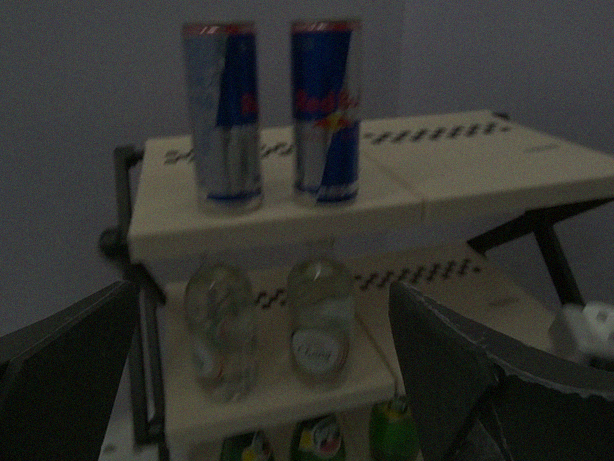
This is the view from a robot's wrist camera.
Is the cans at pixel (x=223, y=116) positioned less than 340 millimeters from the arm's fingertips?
yep
